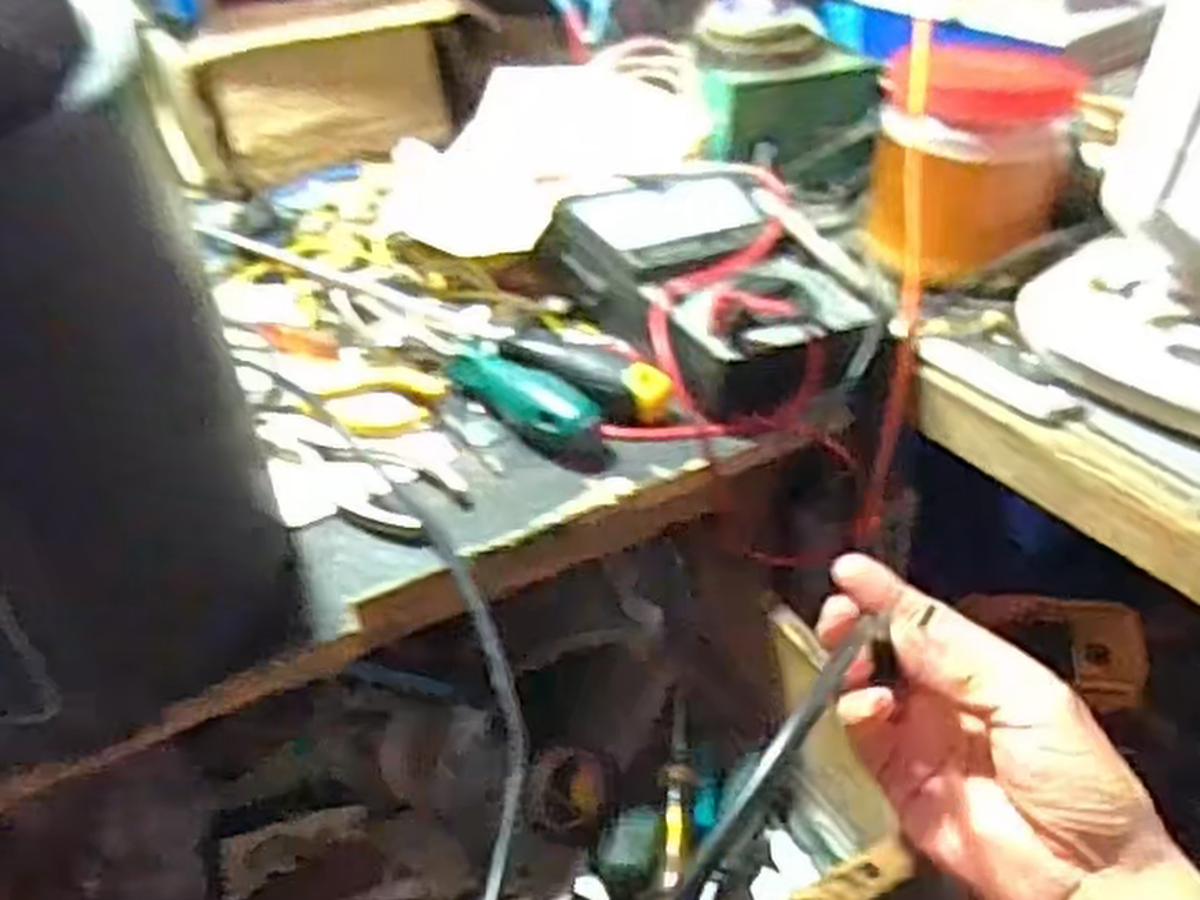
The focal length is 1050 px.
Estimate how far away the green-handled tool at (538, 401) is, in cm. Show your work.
Edges: (450, 356), (612, 459)
Physical size parallel to the image plane ≈ 9.3 cm
Apparent size = √((612 − 450)² + (459 − 356)²) = 192 px
Distance = focal length × physical size ÷ apparent size = 1050 × 9.3 ÷ 192 = 50.9 cm
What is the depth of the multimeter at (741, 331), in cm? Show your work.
Edges: (618, 187), (854, 389)
Physical size parallel to the image plane ≈ 16.1 cm
Apparent size = √((854 − 618)² + (389 − 187)²) = 311 px
Distance = focal length × physical size ÷ apparent size = 1050 × 16.1 ÷ 311 = 54.4 cm
